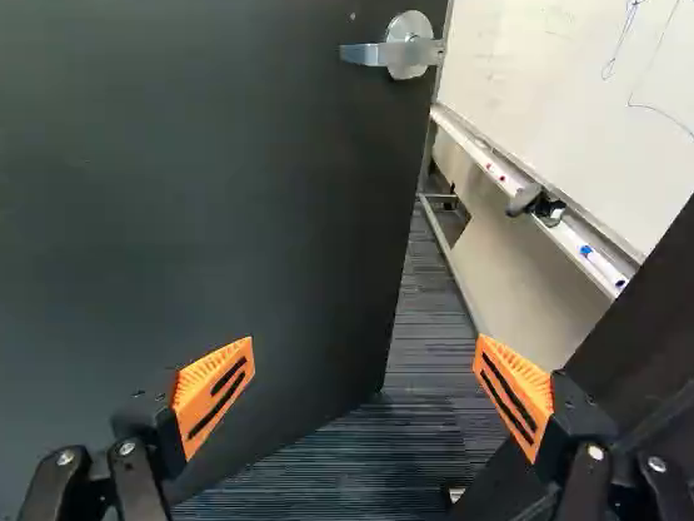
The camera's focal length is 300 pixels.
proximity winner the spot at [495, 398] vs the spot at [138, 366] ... spot at [495, 398]
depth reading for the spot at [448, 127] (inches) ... 57.8
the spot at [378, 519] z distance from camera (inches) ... 29.6
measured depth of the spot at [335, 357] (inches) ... 30.8
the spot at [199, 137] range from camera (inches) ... 15.1
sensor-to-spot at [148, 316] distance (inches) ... 18.5
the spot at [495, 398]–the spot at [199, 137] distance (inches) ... 16.5
